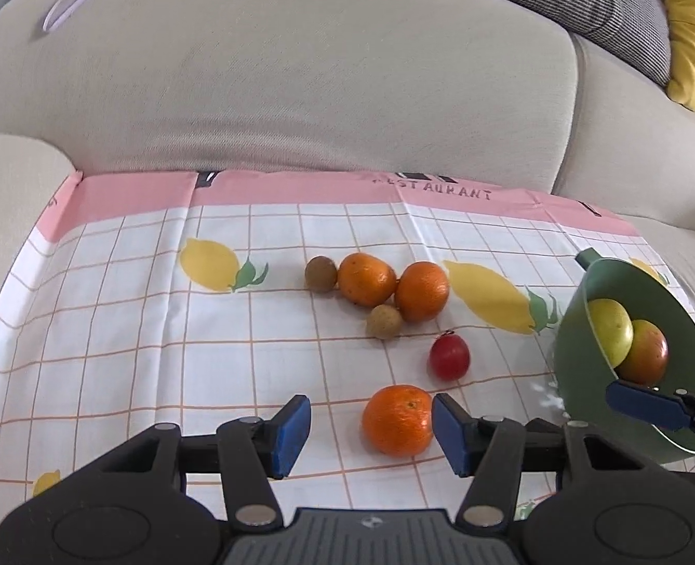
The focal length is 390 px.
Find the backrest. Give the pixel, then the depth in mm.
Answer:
(265,68), 421 mm

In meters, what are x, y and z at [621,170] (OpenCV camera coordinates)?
(0.523, -0.229, 0.591)

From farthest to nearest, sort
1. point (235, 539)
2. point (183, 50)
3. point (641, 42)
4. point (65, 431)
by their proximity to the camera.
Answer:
point (641, 42)
point (183, 50)
point (65, 431)
point (235, 539)

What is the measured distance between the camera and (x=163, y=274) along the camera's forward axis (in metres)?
0.305

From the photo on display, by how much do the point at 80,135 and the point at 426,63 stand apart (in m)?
0.474

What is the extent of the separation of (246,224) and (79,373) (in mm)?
206

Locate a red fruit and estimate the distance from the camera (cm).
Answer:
[450,356], 27.0 cm

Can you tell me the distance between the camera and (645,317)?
0.316 m

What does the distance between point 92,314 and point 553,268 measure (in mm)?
471

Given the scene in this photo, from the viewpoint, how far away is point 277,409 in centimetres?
24.5

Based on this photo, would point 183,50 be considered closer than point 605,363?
No

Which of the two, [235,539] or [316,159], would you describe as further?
[316,159]

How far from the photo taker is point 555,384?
29.2 centimetres

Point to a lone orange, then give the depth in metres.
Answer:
(398, 419), 0.218 metres

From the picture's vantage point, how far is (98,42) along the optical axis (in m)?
0.346

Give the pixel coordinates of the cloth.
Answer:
(109,328)

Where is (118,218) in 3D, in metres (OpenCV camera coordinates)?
(-0.245, -0.072, 0.360)

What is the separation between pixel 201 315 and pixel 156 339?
1.61 inches

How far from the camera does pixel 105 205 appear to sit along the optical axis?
37.9 cm

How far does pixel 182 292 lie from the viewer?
0.964 feet

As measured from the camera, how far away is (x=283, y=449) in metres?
0.101
